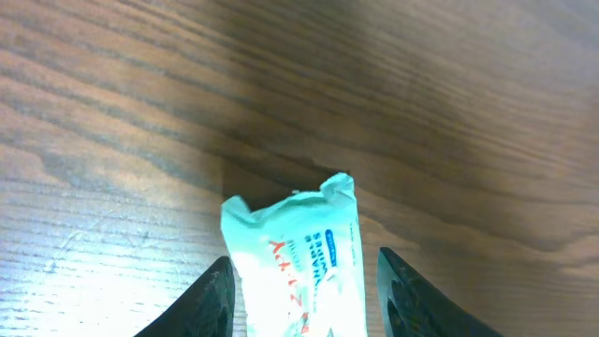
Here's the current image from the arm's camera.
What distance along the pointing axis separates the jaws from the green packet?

0.039 m.

